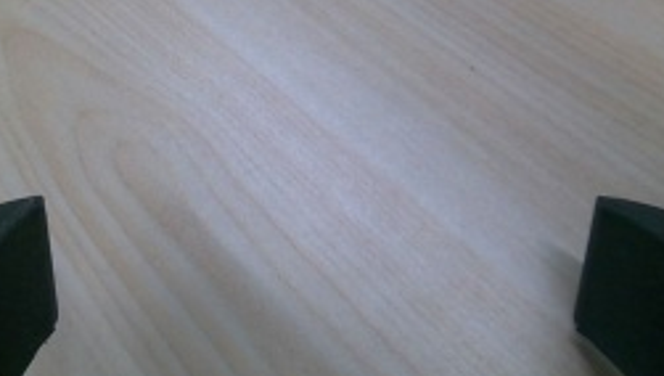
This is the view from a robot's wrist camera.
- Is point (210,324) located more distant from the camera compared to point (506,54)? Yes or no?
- No
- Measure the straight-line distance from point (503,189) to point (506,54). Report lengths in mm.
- Around 32 mm
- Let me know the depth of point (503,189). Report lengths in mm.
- Around 117 mm
